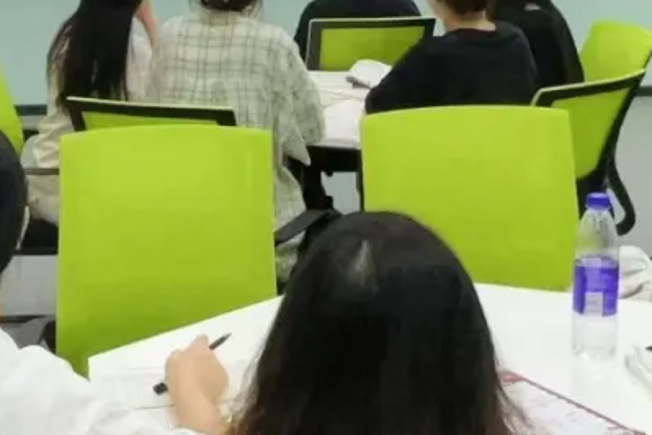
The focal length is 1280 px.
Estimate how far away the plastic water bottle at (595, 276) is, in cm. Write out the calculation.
Endpoints: (595, 192), (595, 360)
Physical size ≈ 26.0 cm
Size in the image = 360 - 192 = 168 px
Distance = focal length * physical size / size in the image = 1280 * 26.0 / 168 = 198.1 cm
